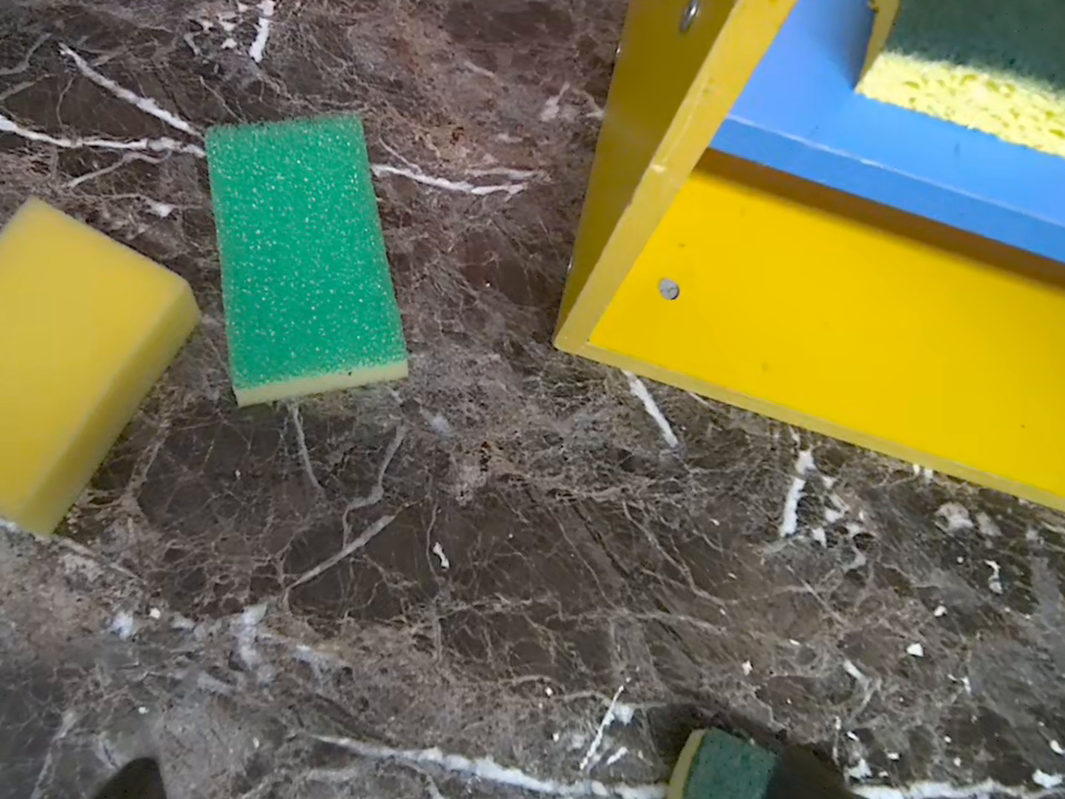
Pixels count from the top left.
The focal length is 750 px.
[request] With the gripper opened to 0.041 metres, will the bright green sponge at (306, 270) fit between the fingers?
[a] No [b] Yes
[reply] [a] No
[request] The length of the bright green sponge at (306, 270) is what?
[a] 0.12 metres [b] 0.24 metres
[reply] [a] 0.12 metres
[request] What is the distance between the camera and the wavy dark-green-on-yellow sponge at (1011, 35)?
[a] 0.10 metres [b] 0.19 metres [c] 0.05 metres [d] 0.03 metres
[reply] [b] 0.19 metres
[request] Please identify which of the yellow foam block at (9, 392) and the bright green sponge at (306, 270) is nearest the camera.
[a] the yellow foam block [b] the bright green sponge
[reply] [a] the yellow foam block
